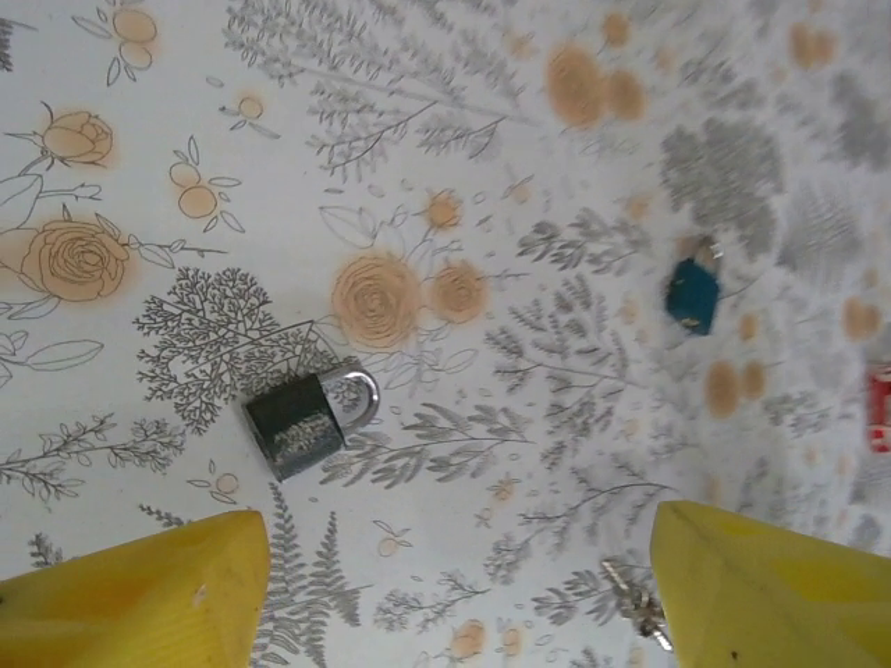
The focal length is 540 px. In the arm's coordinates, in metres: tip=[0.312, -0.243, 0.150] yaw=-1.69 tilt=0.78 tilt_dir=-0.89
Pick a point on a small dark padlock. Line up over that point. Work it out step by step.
Small dark padlock: at (309, 415)
Spot straight below the gripper: (268, 456)
Offset right in the picture ≈ 0.014 m
Offset up in the picture ≈ 0.014 m
Picture right, in the arm's axes = (cos(yaw), sin(yaw)) = (cos(-1.69), sin(-1.69)) = (-0.119, -0.993)
Picture up, in the arm's axes = (-sin(yaw), cos(yaw)) = (0.993, -0.119)
Move = offset right × picture right + offset up × picture up = 0.014 × (-0.119, -0.993) + 0.014 × (0.993, -0.119) = (0.012, -0.016) m
New position = tip + move = (0.312, -0.243) + (0.012, -0.016) = (0.324, -0.259) m
Distance to move = √(0.012² + (-0.016)²) = 0.02000 m
Lined up to begin with (within 0.02 m)? 0.02000 ≥ 0.02, so no
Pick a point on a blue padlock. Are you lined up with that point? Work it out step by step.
Blue padlock: at (692, 292)
Spot straight below the gripper: (268, 456)
Offset right in the picture ≈ 0.254 m
Offset up in the picture ≈ 0.078 m
Picture right, in the arm's axes = (cos(yaw), sin(yaw)) = (cos(-1.69), sin(-1.69)) = (-0.119, -0.993)
Picture up, in the arm's axes = (-sin(yaw), cos(yaw)) = (0.993, -0.119)
Move = offset right × picture right + offset up × picture up = 0.254 × (-0.119, -0.993) + 0.078 × (0.993, -0.119) = (0.047, -0.262) m
New position = tip + move = (0.312, -0.243) + (0.047, -0.262) = (0.359, -0.505) m
Distance to move = √(0.047² + (-0.262)²) = 0.266 m
Lined up (within 0.02 m)? 0.266 ≥ 0.02, so no
